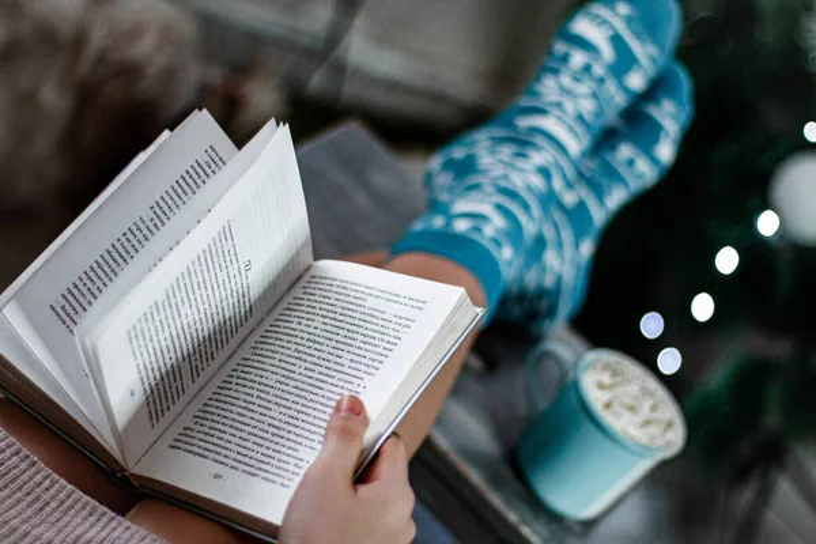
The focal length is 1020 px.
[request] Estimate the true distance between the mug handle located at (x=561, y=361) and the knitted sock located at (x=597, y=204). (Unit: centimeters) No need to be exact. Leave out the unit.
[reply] 17
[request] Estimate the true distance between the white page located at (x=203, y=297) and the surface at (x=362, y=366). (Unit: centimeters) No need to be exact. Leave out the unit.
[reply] 8
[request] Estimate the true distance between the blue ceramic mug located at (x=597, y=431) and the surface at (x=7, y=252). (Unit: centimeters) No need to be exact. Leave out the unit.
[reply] 55
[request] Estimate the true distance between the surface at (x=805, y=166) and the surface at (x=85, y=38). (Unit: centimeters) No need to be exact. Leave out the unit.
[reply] 58
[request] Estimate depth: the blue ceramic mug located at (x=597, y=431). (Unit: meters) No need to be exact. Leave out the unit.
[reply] 0.60
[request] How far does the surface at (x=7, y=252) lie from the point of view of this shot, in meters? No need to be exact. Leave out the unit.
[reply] 0.88
